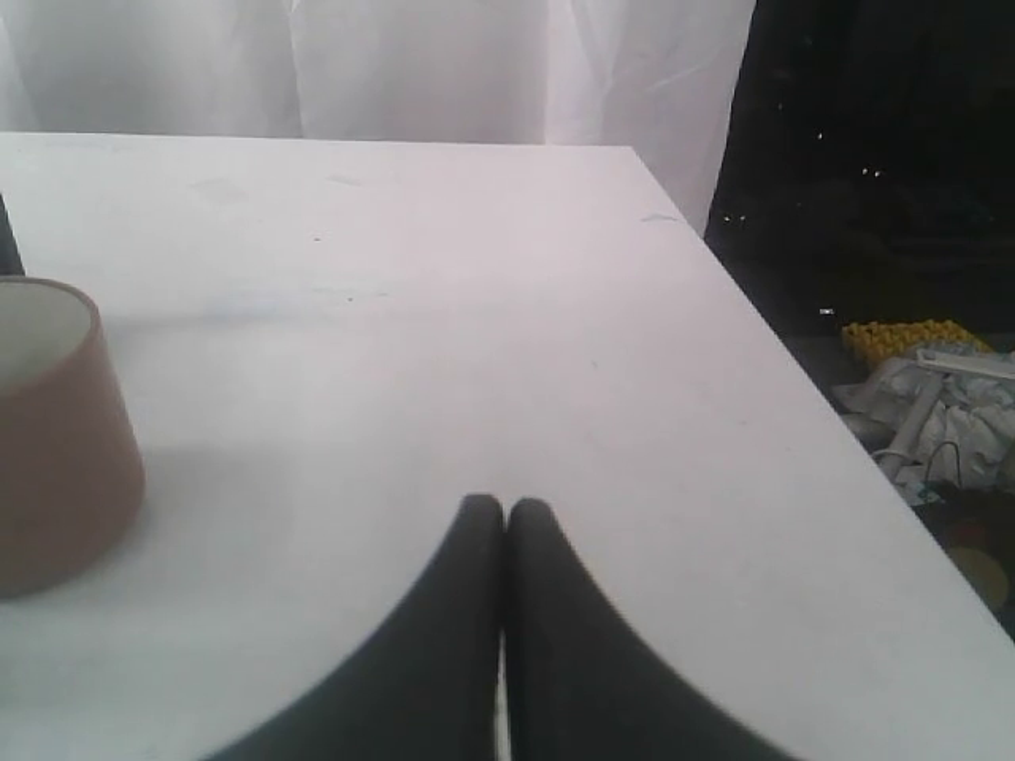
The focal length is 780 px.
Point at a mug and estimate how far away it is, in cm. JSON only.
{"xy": [54, 436], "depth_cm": 26.9}
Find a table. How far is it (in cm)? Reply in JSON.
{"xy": [476, 316], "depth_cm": 47.7}
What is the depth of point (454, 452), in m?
0.372
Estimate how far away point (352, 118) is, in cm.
79.9
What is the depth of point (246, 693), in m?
0.265
